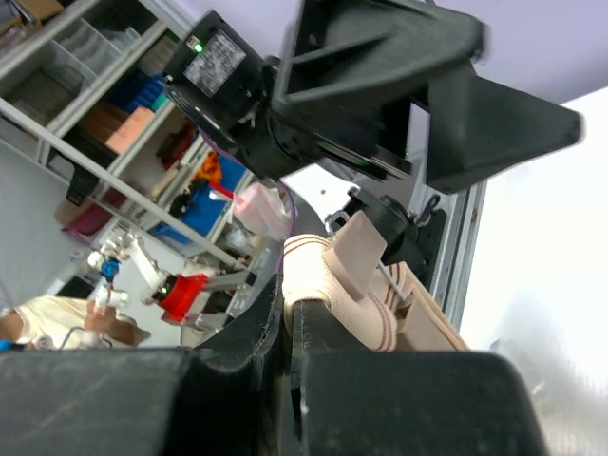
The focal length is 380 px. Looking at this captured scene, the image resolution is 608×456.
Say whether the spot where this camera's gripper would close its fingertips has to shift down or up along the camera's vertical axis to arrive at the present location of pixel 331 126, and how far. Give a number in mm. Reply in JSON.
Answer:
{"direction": "up", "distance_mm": 68}

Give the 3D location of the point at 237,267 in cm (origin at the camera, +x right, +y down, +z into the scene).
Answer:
(-39.7, 21.2, 216.4)

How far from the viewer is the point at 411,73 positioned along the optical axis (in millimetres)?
125

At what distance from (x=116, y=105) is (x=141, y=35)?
0.415 metres

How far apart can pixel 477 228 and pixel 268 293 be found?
0.447 meters

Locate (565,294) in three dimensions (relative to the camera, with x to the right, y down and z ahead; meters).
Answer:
(0.252, 0.061, 0.360)

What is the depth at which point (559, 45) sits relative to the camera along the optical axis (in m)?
0.494

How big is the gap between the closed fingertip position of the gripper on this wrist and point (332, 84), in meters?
0.083

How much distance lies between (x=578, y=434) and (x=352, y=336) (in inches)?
12.63

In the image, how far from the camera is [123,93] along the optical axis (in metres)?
2.155

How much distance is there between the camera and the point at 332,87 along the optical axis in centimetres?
14.5

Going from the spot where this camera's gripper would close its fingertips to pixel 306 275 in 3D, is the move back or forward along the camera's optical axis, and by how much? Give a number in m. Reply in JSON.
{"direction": "back", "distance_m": 0.029}

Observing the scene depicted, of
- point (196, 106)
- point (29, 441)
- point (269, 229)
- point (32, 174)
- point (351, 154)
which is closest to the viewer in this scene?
point (29, 441)

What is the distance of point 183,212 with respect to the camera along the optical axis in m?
2.086

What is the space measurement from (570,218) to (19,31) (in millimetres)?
2265

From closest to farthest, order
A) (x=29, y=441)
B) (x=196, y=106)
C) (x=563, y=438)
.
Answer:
(x=29, y=441) → (x=196, y=106) → (x=563, y=438)

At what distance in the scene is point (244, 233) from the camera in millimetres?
2231

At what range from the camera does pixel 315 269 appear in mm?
124

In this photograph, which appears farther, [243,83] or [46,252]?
[46,252]

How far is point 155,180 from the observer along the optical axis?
2.209 meters

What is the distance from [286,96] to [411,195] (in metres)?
0.522

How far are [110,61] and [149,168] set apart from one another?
1.940 ft

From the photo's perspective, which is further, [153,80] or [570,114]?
[153,80]

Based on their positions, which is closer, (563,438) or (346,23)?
(346,23)

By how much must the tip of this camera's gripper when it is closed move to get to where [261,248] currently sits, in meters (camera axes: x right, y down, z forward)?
(-0.110, 0.027, 0.831)

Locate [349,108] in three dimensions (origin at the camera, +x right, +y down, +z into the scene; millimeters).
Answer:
(17, -49, 151)

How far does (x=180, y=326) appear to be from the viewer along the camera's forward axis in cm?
104.7
